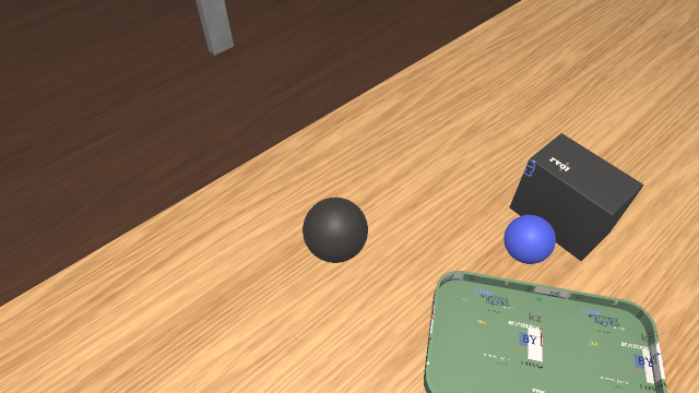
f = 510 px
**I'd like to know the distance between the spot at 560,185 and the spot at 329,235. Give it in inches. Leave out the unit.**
7.7

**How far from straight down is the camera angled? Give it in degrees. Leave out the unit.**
38

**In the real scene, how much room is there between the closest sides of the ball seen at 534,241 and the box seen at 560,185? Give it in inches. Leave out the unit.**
0.4

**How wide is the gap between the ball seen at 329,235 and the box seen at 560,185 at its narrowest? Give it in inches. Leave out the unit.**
5.6

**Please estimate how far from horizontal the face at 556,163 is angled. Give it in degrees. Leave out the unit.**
0

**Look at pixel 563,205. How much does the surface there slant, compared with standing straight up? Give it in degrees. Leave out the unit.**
0

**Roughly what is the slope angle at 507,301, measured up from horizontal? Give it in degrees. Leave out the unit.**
0

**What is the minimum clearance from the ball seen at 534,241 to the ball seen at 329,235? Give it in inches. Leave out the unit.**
4.7

